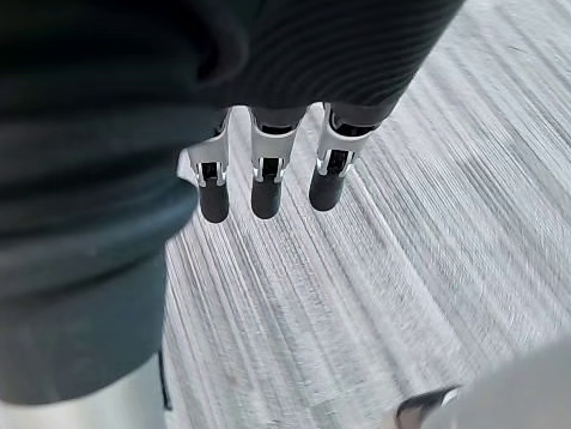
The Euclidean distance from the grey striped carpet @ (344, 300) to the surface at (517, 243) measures 0.270 m.
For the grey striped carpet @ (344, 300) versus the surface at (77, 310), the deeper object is the grey striped carpet @ (344, 300).
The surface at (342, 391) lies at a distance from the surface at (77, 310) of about 0.564 m.
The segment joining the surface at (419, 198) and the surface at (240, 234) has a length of 0.310 m.
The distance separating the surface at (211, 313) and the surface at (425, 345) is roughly 0.343 m.
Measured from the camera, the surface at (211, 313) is 0.618 m away.
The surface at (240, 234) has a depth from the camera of 0.664 m.
